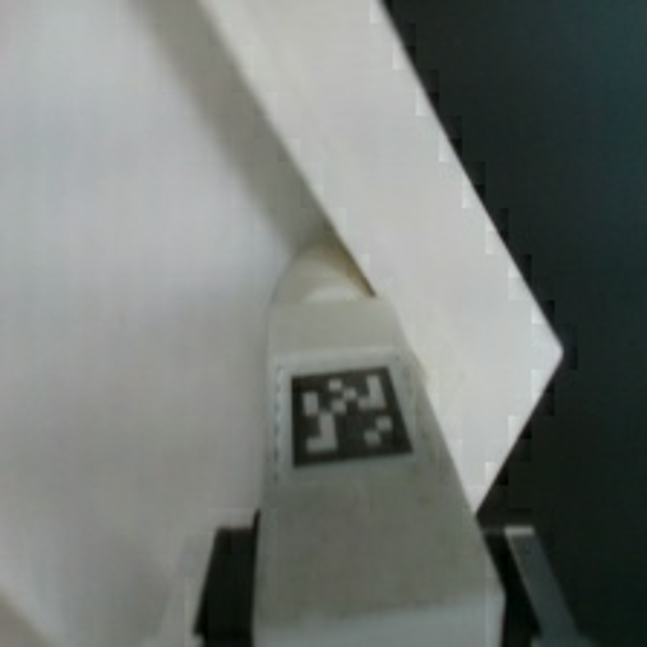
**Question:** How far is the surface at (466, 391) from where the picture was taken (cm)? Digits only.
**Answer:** 12.4

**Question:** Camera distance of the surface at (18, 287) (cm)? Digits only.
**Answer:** 13.3

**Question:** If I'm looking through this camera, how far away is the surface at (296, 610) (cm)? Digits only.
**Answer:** 5.8

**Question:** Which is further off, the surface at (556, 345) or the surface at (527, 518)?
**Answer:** surface at (527, 518)

